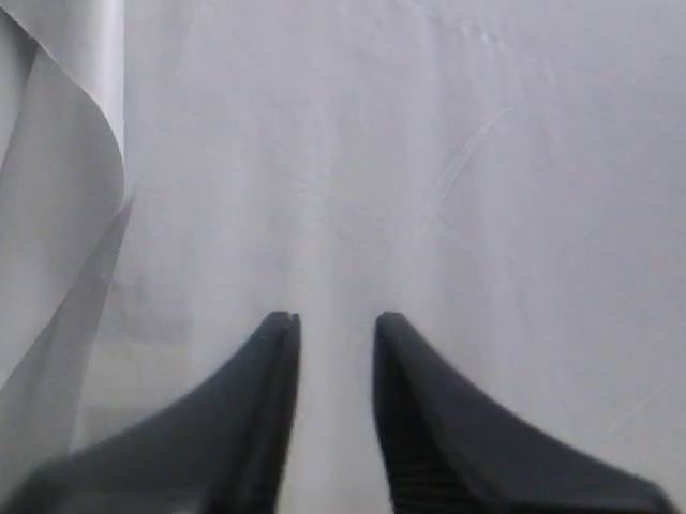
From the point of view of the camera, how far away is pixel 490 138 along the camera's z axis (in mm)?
510

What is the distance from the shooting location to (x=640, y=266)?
0.508m

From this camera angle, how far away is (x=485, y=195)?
1.607ft

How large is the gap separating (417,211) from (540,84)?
0.200m

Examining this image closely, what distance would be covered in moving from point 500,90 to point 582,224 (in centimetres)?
15.2

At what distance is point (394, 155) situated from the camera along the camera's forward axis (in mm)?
473

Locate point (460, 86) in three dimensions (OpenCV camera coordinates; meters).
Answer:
(0.116, -0.143, 0.514)

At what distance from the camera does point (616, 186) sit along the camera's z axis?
1.728 feet

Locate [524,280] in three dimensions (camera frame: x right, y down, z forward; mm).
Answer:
(166, 42, 478)

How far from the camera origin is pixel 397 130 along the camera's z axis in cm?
48.1

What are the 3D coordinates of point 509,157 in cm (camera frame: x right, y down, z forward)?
(16.2, -7.2, 50.9)

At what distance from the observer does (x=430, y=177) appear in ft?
1.565

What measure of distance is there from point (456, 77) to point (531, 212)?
149 millimetres

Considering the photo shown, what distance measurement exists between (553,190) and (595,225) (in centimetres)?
5.2

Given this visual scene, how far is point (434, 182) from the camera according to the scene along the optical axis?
47.7cm

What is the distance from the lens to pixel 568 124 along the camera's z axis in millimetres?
533

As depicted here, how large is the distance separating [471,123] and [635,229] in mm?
190
